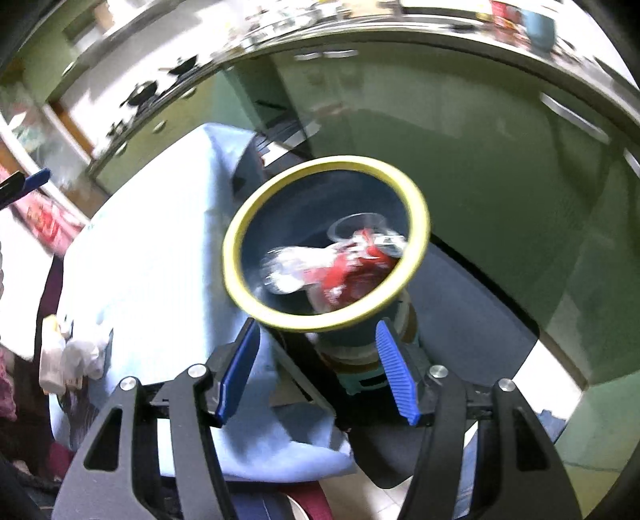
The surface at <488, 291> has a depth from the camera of 0.74 meters.
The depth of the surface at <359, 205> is 0.33 meters.
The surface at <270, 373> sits 0.22 meters from the camera.
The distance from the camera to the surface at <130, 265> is 0.27 meters.
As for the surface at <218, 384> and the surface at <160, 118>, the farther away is the surface at <160, 118>.
